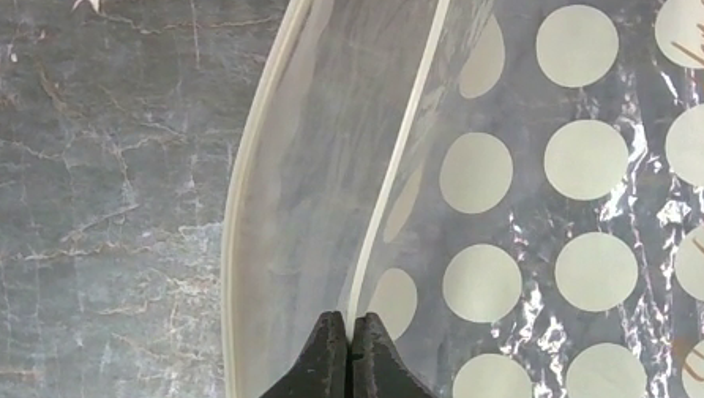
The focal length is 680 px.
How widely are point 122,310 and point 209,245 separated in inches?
1.77

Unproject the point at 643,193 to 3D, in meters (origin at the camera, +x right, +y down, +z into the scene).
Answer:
(0.112, -0.002, 0.263)

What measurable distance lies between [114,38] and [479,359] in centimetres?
19.9

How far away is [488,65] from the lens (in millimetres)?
276

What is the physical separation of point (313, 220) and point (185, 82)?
0.253ft

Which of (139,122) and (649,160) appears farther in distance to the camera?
(139,122)

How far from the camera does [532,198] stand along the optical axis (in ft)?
0.886

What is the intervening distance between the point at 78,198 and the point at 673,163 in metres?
0.239

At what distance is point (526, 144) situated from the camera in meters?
0.273

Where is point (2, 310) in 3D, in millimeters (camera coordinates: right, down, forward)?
(-146, 47, 283)

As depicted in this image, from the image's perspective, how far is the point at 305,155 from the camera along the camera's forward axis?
283 millimetres

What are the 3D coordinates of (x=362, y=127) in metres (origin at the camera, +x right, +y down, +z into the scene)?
(0.004, -0.029, 0.281)

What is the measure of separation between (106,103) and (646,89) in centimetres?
21.8

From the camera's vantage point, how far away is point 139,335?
275 millimetres

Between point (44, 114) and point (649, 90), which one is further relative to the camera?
point (44, 114)

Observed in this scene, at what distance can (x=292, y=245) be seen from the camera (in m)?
0.280

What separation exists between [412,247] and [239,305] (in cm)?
7.3

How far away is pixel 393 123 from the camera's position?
0.280 metres

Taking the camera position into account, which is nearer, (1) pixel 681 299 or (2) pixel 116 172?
(1) pixel 681 299

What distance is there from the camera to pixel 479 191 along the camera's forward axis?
0.897ft

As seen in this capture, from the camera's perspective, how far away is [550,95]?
273 mm
